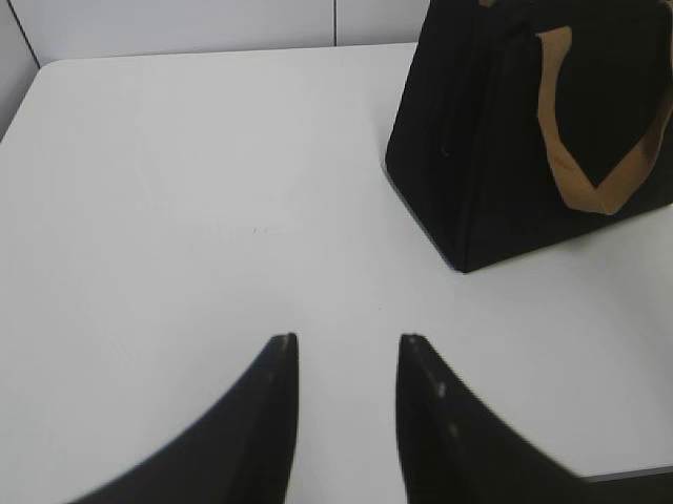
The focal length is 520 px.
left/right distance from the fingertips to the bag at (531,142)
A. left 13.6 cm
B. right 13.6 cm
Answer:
B. right 13.6 cm
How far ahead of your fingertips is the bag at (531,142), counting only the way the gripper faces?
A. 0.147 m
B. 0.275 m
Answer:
B. 0.275 m
